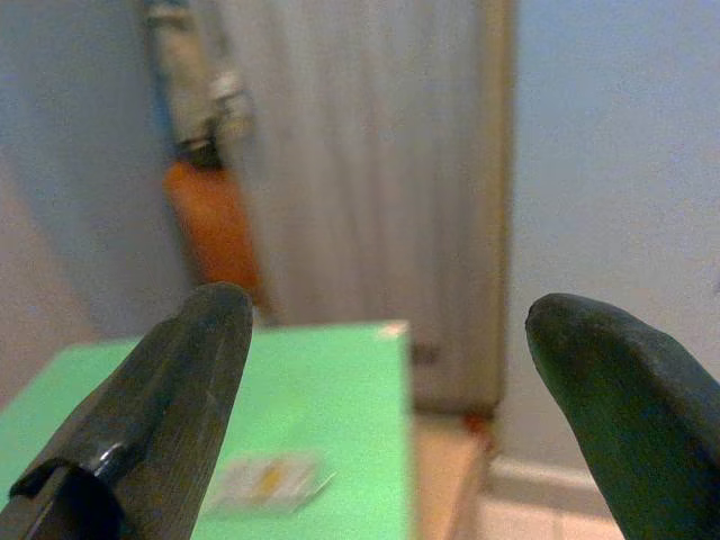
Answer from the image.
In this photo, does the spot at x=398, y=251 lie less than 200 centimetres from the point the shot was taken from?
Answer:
yes
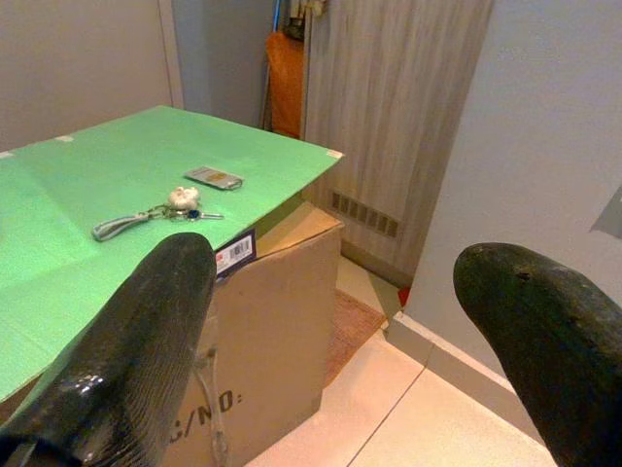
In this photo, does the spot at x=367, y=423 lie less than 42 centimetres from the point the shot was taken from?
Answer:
no
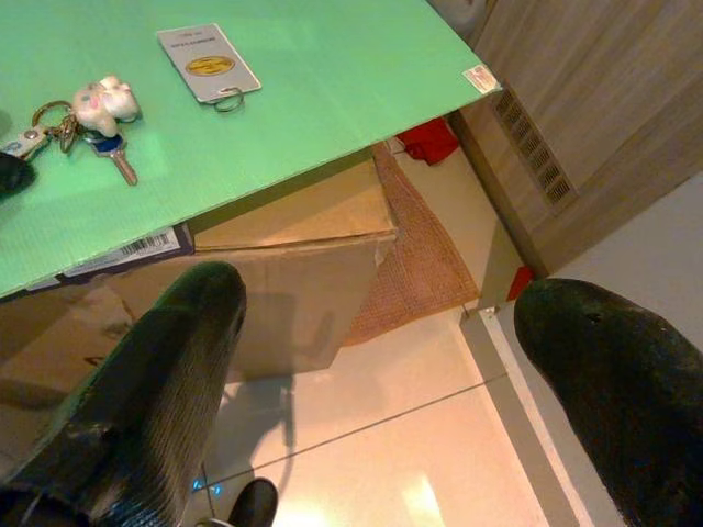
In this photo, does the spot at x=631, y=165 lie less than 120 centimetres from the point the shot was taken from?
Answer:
yes
